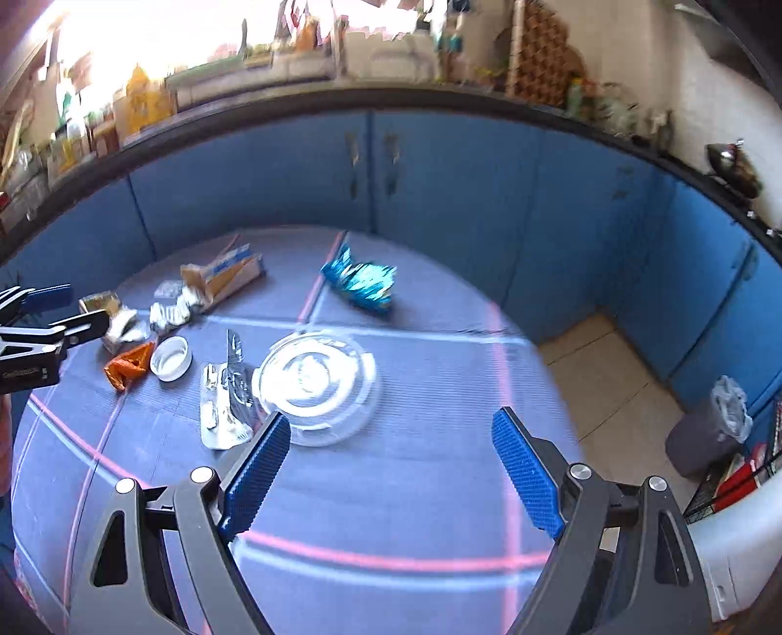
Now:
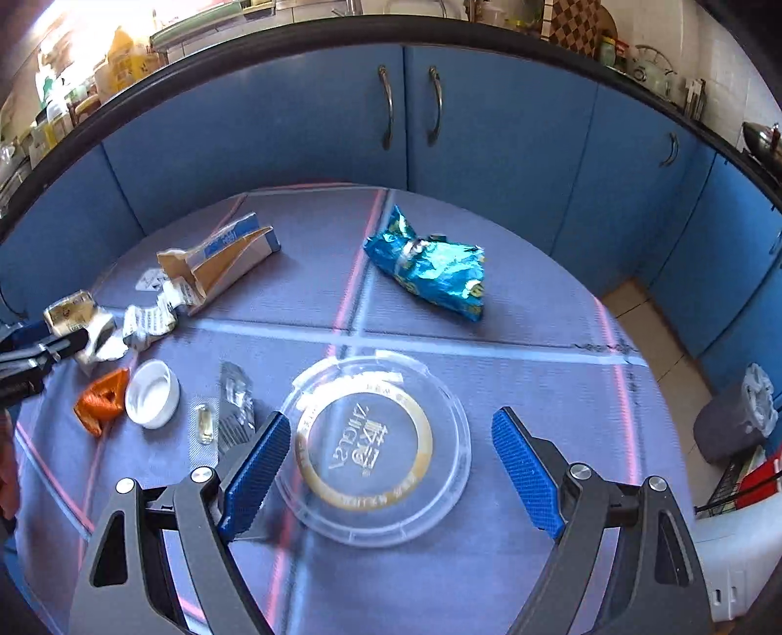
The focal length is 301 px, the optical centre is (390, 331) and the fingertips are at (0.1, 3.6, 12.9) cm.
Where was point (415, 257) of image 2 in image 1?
[350, 275]
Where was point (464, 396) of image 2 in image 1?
[375, 358]
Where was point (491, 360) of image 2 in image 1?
[397, 339]
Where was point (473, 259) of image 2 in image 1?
[387, 274]
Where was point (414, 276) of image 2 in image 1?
[348, 287]
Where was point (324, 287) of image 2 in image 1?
[294, 296]
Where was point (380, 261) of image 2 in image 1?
[330, 279]
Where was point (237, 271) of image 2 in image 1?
[235, 285]
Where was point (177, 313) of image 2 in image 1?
[191, 310]
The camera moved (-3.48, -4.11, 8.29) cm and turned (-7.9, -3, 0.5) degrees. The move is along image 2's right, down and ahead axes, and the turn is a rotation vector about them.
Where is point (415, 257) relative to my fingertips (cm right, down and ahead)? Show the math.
Same point in image 1: (350, 275)
Lens distortion: small
With the camera's turn undone = (350, 275) rotated by (7.9, 3, -0.5) degrees = (364, 231)
Disparity in x = 364 - 415 = -51 px
Pixels from centre = 364 - 390 = -26 px
Depth = (focal length * move right - pixels from centre * move ahead) / disparity = (301 * (-3.48) - (-26) * 8.29) / (-51) = (-1047.48 - (-215.54)) / (-51) = -831.94 / (-51) = 16.3 cm
Right of the camera: about 1.4 cm
Down from the camera: about -4.2 cm
From the fingertips = (right, down, depth) - fingertips = (1.4, -4.2, 16.3) - (0.1, 3.6, 12.9) = (1.3, -7.8, 3.4) cm
Between the fingers? no
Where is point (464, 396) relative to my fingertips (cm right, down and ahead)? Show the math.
Same point in image 1: (375, 358)
Lens distortion: small
With the camera's turn undone = (375, 358) rotated by (7.9, 3, -0.5) degrees = (391, 316)
Disparity in y = 316 - 396 = -80 px
Pixels from centre = 316 - 331 = -15 px
Depth = (focal length * move down - pixels from centre * move ahead) / disparity = (301 * (-4.11) - (-15) * 8.29) / (-80) = (-1237.11 - (-124.35)) / (-80) = -1112.76 / (-80) = 13.9 cm
Right of the camera: about 3.6 cm
Down from the camera: about 3.1 cm
From the fingertips = (right, down, depth) - fingertips = (3.6, 3.1, 13.9) - (0.1, 3.6, 12.9) = (3.5, -0.5, 1.0) cm
Between the fingers? maybe
